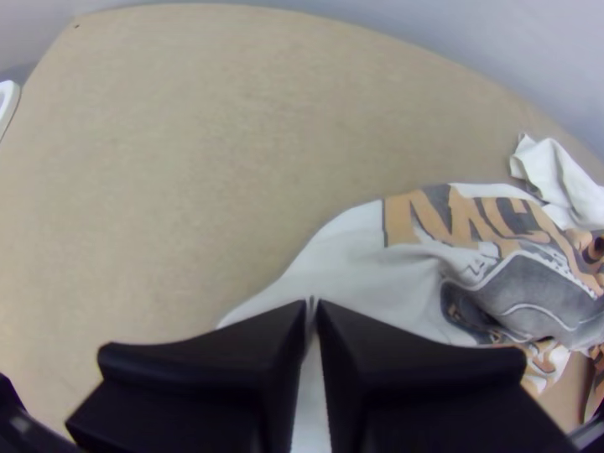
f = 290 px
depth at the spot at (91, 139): 176 mm.
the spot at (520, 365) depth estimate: 36 mm.
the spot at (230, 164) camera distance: 188 mm.
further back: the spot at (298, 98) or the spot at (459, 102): The spot at (459, 102).
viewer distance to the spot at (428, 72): 252 mm.
